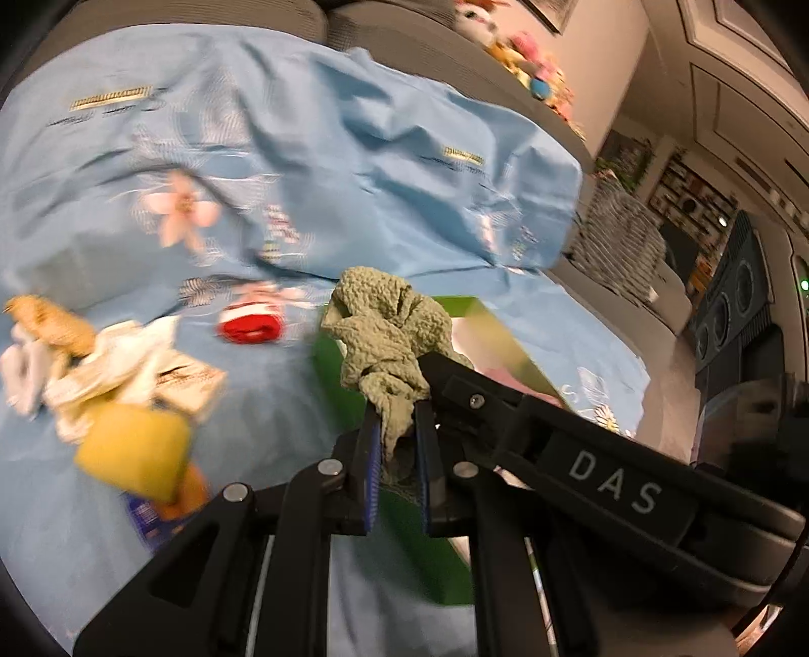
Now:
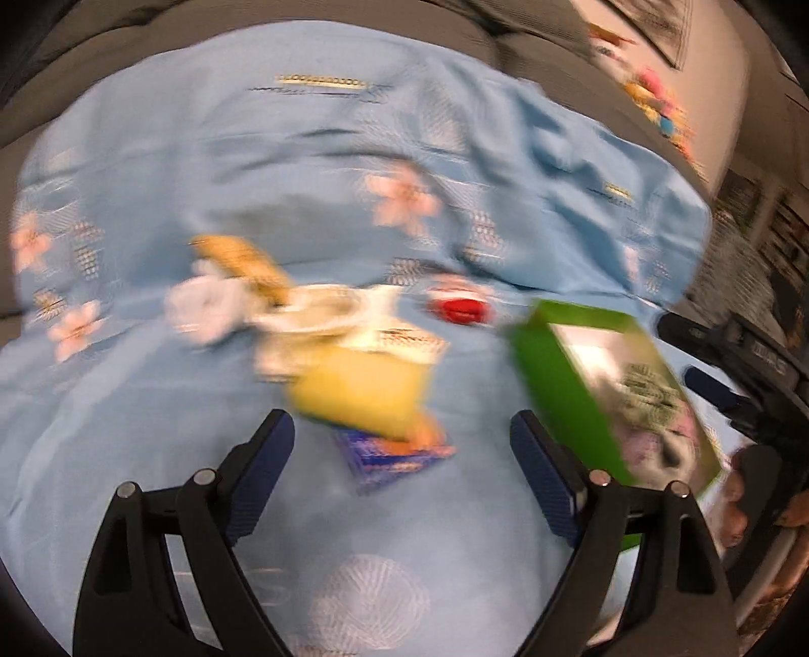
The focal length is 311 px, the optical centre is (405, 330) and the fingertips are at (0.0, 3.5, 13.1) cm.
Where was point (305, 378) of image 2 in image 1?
[83, 445]
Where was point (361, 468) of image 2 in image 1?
[146, 535]
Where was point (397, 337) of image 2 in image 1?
[174, 378]
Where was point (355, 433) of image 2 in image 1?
[134, 498]
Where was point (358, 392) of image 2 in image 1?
[120, 457]
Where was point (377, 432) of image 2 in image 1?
[149, 497]
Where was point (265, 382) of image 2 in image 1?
[70, 445]
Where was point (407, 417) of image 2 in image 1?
[170, 476]
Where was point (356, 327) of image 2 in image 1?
[134, 375]
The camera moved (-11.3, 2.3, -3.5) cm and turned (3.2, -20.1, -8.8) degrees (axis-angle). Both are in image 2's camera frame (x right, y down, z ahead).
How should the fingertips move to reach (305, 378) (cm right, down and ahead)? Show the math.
Match in image 1: (83, 445)
Lens distortion: too large to triangulate
Depth by eye ~ 22.4 cm
Right of the camera ~ -7.5 cm
Down from the camera ~ 3.6 cm
From the fingertips = (right, down, depth) - fingertips = (-7.5, 3.6, 22.4) - (0.0, 3.5, 13.1) = (-7.5, 0.1, 9.3) cm
If I closed now, would that point be between the fingertips? no
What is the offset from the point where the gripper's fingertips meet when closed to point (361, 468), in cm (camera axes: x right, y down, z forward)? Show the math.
Match in image 1: (146, 535)
Lens distortion: too large to triangulate
Depth by eye ~ 19.7 cm
Right of the camera ~ -3.0 cm
Down from the camera ~ 9.5 cm
From the fingertips = (right, down, depth) - fingertips = (-3.0, 9.5, 19.7) - (0.0, 3.5, 13.1) = (-3.0, 6.0, 6.6) cm
If I closed now, would that point be between the fingertips? no
